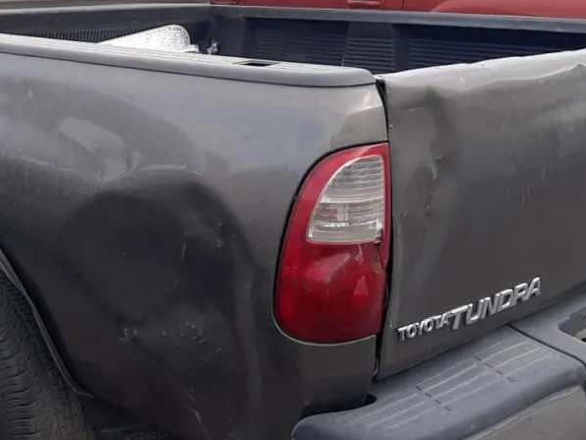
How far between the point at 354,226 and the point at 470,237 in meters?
0.33

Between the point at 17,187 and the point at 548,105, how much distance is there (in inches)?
45.9

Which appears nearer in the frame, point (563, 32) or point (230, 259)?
point (230, 259)

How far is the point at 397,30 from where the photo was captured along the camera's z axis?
378 centimetres

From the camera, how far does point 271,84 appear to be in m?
1.87

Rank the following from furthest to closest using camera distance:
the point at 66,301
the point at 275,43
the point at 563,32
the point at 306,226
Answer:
the point at 275,43 → the point at 563,32 → the point at 66,301 → the point at 306,226

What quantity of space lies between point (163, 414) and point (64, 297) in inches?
13.4

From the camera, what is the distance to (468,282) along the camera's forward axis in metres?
2.10

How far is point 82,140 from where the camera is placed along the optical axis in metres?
2.10

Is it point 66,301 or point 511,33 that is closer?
point 66,301

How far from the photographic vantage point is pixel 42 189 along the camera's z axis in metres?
2.17

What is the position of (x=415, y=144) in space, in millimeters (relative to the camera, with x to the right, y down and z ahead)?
(225, -142, 1908)

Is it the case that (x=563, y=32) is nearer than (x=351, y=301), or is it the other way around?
(x=351, y=301)

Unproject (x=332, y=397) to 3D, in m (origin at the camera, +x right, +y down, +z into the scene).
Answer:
(0.07, 0.33, 1.93)

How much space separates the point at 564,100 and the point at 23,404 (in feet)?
4.55

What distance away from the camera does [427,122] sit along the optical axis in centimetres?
193

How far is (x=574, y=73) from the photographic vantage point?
7.34 feet

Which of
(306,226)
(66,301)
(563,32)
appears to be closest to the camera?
(306,226)

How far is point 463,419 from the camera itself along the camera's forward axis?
1.97 meters

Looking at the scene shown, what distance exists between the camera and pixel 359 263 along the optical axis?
1.86 metres

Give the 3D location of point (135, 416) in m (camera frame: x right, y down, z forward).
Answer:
(-0.37, 0.46, 2.35)

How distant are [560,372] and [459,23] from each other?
5.56 feet

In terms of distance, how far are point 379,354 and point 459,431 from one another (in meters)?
0.20
